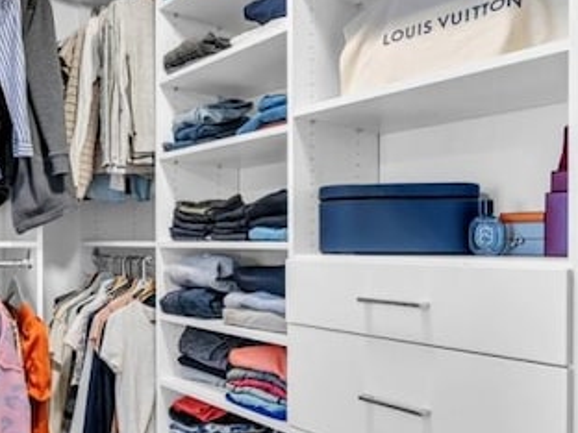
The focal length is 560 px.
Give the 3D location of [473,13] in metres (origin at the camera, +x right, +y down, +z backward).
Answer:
(0.38, -0.42, -1.25)

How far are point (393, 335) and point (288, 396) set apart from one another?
1.23ft

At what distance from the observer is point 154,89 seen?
1.97 m

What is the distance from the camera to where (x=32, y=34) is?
6.05 feet

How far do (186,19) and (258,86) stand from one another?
0.36 metres

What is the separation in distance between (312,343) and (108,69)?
1.26 metres

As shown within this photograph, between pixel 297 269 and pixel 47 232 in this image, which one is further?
pixel 47 232

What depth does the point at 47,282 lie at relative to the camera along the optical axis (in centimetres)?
237

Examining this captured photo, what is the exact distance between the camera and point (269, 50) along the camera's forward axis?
1.63 metres

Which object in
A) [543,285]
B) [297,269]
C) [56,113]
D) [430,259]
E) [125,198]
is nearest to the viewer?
[543,285]

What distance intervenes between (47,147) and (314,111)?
37.5 inches

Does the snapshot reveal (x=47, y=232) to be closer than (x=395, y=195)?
No

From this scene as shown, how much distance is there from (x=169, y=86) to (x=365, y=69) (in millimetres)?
803

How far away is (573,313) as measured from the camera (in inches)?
38.1

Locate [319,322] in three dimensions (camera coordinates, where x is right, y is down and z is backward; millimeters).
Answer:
(68, 252, -1318)

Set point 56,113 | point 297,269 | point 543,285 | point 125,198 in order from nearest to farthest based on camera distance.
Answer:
point 543,285, point 297,269, point 56,113, point 125,198

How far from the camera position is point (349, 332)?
1.26 meters

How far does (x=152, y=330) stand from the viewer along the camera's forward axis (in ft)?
6.38

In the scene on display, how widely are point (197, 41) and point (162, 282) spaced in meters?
0.79

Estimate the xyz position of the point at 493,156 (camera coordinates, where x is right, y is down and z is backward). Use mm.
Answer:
(493, -143, -1453)

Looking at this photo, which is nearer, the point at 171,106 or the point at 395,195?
the point at 395,195

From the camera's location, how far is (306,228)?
1483mm

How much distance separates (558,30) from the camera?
3.97 ft
